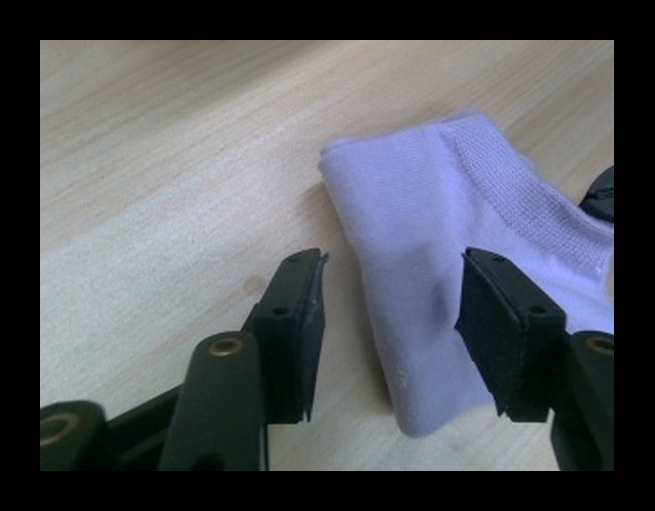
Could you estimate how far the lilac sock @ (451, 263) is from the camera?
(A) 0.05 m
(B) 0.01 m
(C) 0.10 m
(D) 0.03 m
(C) 0.10 m
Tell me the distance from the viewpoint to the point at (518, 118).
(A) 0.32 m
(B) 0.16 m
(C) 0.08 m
(B) 0.16 m
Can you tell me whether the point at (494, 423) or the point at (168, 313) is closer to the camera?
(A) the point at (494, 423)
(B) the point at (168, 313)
(B) the point at (168, 313)
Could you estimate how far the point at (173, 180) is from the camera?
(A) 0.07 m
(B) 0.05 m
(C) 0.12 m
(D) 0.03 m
(C) 0.12 m
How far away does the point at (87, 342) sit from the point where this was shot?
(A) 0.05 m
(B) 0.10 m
(B) 0.10 m
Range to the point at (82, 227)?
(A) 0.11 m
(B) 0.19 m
(A) 0.11 m
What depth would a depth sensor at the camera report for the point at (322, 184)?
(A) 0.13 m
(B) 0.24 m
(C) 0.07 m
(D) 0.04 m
(A) 0.13 m
